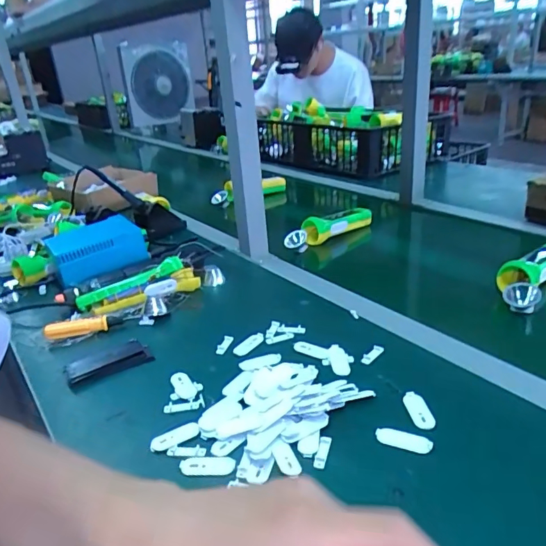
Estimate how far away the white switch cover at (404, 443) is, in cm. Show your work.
Edges: (375, 433), (432, 448)
True span ≈ 5.6 cm
Span in the image = sqrt((432 - 375)^2 + (448 - 433)^2) = 59 px
Focal length ≈ 480 px
Depth = focal length * true span / span in the image = 480 * 5.6 / 59 = 45.6 cm
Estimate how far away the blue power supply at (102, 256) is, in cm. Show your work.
Edges: (54, 265), (142, 233)
True span ≈ 15.7 cm
Span in the image = sqrt((142 - 54)^2 + (265 - 233)^2) = 94 px
Depth = focal length * true span / span in the image = 480 * 15.7 / 94 = 80.2 cm
